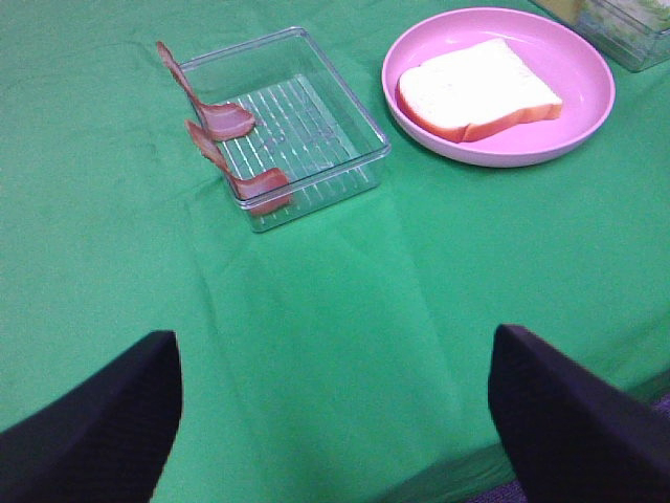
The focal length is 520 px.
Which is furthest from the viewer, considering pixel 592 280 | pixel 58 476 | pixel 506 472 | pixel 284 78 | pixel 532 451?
pixel 284 78

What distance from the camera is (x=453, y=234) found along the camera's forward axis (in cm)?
41.9

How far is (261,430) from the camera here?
33.7 cm

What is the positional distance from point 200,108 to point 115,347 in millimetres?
233

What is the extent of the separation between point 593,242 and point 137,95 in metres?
0.450

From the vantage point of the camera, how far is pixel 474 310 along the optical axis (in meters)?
0.379

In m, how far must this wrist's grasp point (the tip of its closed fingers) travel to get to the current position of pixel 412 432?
0.239

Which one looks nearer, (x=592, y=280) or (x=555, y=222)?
(x=592, y=280)

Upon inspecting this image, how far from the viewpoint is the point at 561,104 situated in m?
0.476

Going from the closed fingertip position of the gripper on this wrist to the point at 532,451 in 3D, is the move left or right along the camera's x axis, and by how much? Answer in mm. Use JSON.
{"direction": "right", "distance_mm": 38}

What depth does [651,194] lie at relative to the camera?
1.426 ft

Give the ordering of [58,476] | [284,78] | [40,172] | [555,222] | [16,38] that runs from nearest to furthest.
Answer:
[58,476] < [555,222] < [40,172] < [284,78] < [16,38]

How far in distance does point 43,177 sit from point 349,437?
358mm

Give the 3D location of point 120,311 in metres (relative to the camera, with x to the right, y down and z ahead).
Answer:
(-0.160, 0.062, 0.391)

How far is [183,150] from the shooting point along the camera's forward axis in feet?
1.600

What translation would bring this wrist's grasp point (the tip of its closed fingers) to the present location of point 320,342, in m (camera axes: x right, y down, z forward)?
(-0.009, 0.049, 0.249)

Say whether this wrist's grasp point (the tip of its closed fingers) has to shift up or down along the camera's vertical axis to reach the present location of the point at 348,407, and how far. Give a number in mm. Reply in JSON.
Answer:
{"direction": "down", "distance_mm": 86}

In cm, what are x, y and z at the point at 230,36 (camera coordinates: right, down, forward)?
(-11.6, -21.9, 59.1)

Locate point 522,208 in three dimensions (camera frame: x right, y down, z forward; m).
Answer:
(0.158, -0.017, 0.432)

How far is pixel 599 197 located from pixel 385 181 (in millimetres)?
178

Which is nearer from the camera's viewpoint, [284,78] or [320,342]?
[320,342]

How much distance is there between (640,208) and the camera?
1.402 feet

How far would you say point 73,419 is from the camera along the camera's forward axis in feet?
0.264

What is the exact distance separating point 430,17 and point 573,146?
0.208 meters

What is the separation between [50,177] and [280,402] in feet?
0.995

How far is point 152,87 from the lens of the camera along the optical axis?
54.3cm

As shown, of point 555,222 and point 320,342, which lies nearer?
point 320,342
